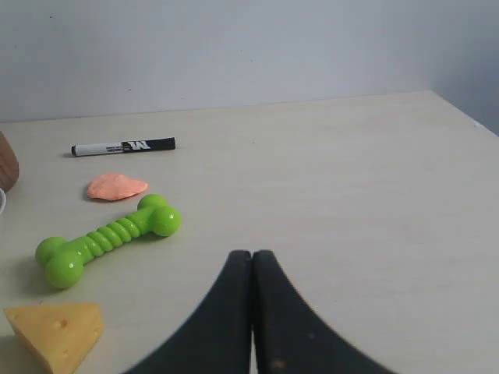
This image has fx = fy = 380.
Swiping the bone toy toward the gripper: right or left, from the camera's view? right
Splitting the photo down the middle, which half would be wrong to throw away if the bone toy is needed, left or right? left
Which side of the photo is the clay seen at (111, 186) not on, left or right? right
